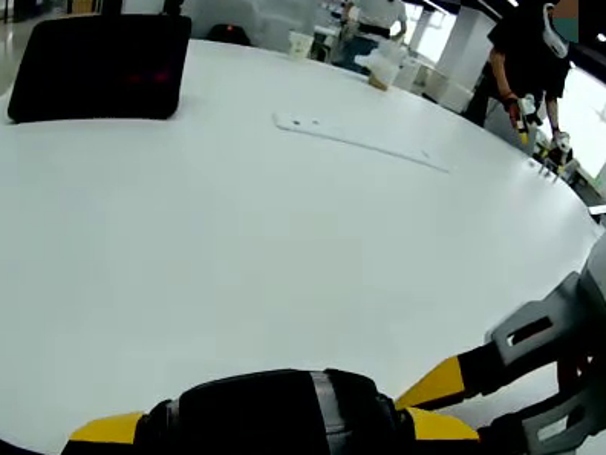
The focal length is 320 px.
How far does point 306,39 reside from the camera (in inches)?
31.90

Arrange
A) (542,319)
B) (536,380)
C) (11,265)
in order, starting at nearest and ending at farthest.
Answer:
(542,319) → (11,265) → (536,380)

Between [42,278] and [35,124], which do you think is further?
[35,124]

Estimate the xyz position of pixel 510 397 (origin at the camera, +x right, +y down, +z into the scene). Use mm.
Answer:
(179, 134, 203)

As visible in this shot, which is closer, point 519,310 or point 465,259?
point 519,310

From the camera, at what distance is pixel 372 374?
0.618 ft

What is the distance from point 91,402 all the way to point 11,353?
6.2 centimetres

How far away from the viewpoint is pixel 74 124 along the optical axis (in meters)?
0.307

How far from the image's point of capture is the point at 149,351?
0.156 metres

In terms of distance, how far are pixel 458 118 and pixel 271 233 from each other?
1.142m

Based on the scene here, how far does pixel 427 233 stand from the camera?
34.2cm

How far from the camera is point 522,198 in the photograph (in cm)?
65.0

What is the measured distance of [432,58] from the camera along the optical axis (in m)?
5.288

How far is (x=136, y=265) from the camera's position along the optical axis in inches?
7.71

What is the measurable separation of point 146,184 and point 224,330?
0.157m

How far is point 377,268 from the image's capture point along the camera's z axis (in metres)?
0.267

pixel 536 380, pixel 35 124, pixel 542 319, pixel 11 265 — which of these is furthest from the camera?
pixel 35 124

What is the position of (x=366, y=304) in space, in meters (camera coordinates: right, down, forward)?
(0.048, 0.056, 0.233)

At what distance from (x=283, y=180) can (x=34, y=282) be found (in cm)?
24.4

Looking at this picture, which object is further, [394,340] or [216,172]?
[216,172]

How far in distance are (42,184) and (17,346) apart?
0.166 m

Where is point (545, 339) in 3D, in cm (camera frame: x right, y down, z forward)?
(12.6, 5.2, 12.4)

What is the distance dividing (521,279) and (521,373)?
0.282m
